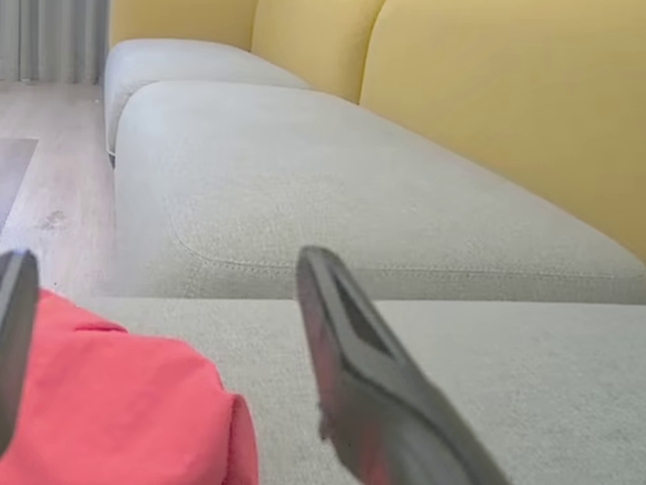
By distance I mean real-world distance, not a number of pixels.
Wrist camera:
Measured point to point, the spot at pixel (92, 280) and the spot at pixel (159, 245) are 0.6 meters apart.
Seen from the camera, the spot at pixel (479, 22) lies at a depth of 1.3 meters.
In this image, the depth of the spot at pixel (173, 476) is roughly 0.2 meters.
